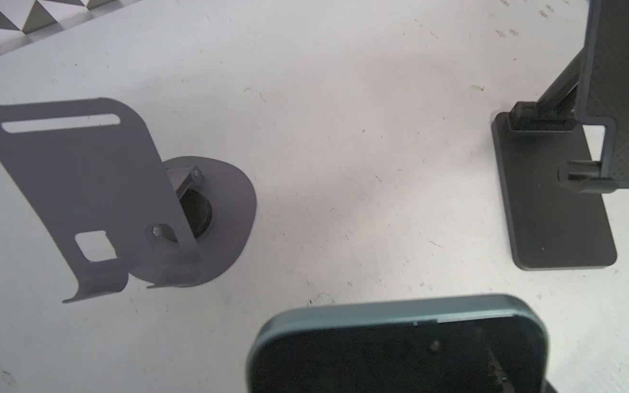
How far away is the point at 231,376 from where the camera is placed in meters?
0.197

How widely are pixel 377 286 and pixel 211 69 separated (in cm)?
20.6

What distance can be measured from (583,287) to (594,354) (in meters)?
0.040

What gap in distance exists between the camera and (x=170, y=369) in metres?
0.204

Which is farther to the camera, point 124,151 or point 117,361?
point 117,361

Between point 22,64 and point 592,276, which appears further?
point 22,64

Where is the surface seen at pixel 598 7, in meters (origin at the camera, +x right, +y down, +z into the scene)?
(0.125, -0.080, 0.122)

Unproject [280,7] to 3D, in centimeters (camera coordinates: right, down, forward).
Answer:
(-2.6, -15.5, 29.9)

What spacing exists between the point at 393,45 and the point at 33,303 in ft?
0.977

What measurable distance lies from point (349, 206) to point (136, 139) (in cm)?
12.4

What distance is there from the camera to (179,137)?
26.0cm

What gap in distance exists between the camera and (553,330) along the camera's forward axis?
0.177 meters

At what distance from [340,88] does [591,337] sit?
0.795 feet

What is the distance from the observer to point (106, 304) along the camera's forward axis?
22.2 cm

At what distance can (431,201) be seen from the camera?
218 millimetres

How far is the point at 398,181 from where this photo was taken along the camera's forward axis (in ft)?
0.742

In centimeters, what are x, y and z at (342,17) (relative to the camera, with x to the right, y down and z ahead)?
(2.8, -14.9, 29.0)

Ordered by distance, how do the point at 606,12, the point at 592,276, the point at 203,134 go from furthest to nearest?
the point at 203,134, the point at 592,276, the point at 606,12

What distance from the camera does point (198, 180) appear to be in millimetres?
235

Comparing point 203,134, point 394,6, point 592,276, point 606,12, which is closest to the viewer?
point 606,12

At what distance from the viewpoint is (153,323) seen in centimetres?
21.4

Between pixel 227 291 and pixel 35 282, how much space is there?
0.114m

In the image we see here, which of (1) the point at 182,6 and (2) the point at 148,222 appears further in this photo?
(1) the point at 182,6
